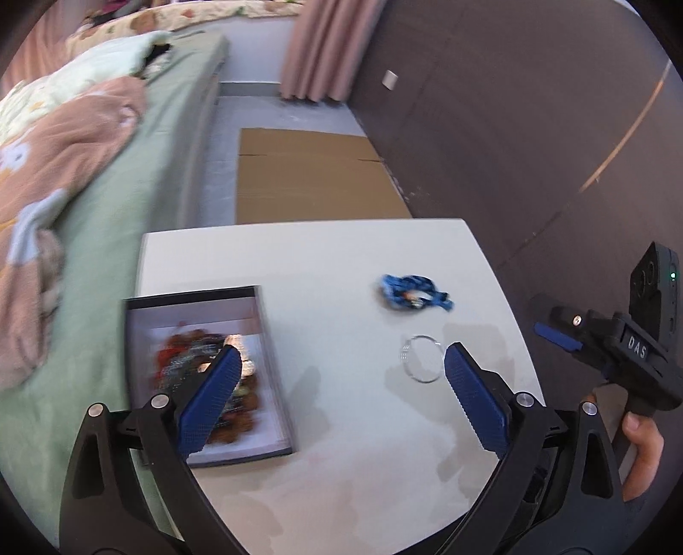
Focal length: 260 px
From where the picture was taken, the bed seen at [127, 213] is about 238 millimeters away.
The distance of the surface at [472, 388] from the surface at [336, 263] is about 216 millimeters.
The camera depth at the surface at [478, 468] is 197 millimeters.
